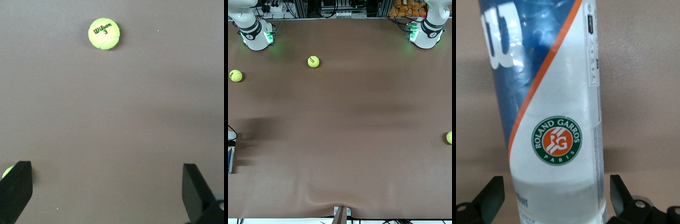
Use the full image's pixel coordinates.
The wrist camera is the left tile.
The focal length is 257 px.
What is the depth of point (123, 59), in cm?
60.8
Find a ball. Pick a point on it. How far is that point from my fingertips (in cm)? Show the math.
Where the fingertips would meet: pixel (107, 177), depth: about 16.4 cm
Ball: pixel (104, 33), depth: about 53.9 cm
Forward = object depth - fingertip depth = 53.9 - 16.4 = 37.5 cm
Right of the fingertips: about -2.9 cm
Down from the fingertips: about -16.1 cm
Straight-line distance = sqrt(forward^2 + right^2 + down^2) = sqrt(37.5^2 + (-2.9)^2 + (-16.1)^2) = 40.9 cm
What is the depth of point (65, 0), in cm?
59.1
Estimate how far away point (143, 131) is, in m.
0.635
